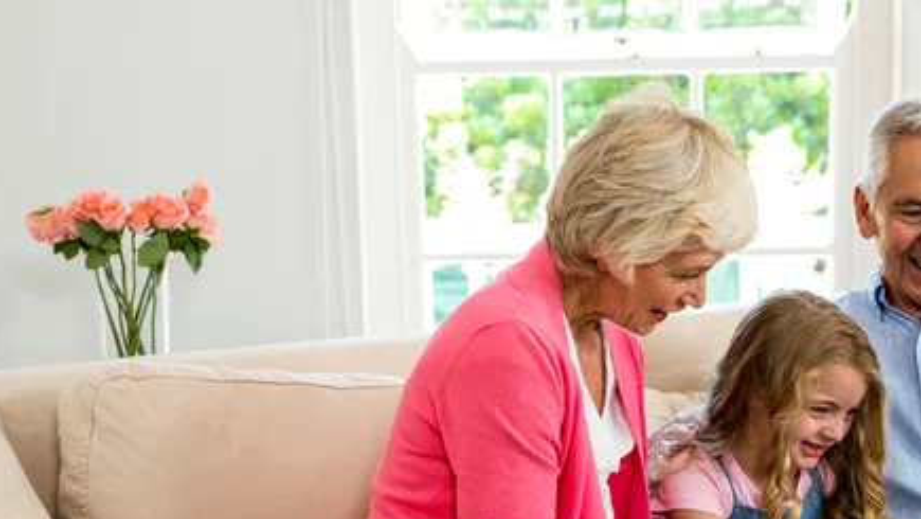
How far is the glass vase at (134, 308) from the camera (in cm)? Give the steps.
Edge pixels: (125, 259), (125, 358)
Actual span ~ 18.5 cm
Apparent span = 358 - 259 = 99 px
Focal length ~ 1600 px
Depth = focal length * actual span / apparent span = 1600 * 18.5 / 99 = 299.0 cm
